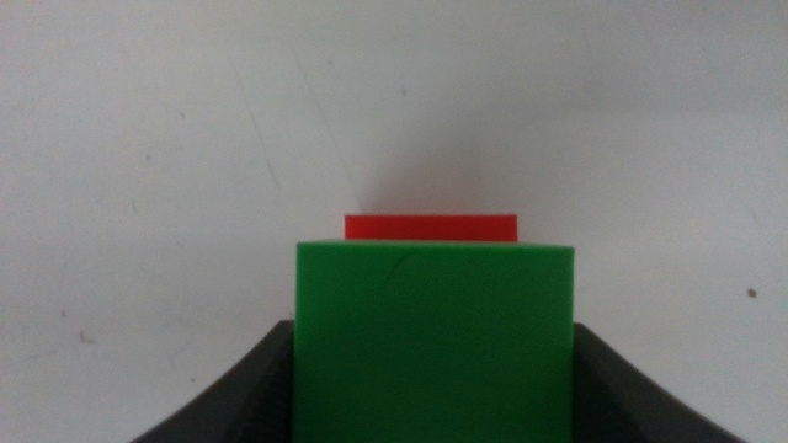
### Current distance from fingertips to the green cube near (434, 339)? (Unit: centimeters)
1.4

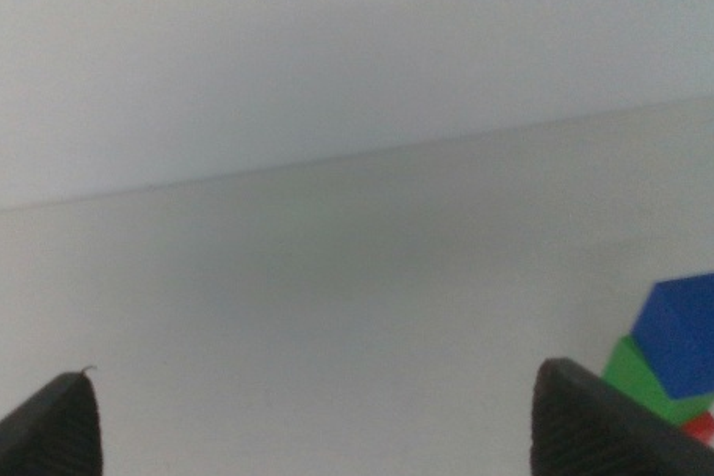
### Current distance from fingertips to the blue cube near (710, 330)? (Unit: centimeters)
35.7

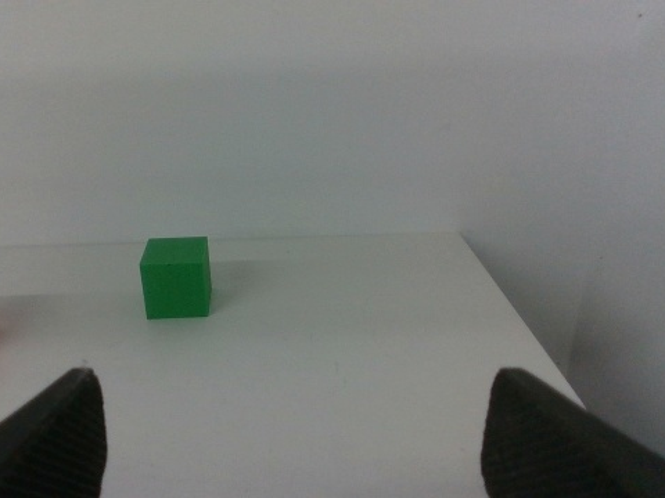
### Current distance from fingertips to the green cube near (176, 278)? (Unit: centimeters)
38.5

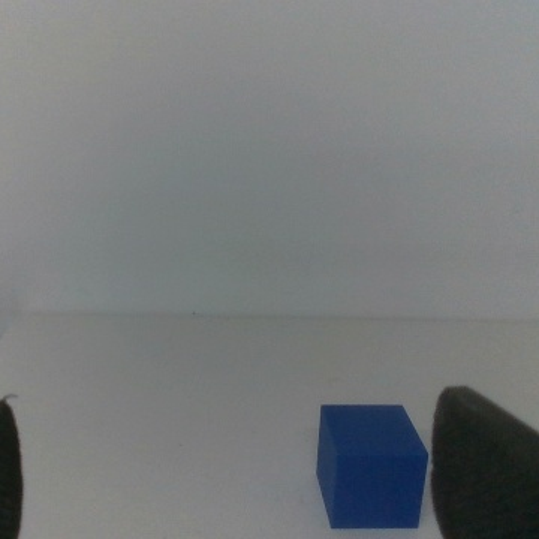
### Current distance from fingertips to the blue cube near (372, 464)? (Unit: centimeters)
27.3

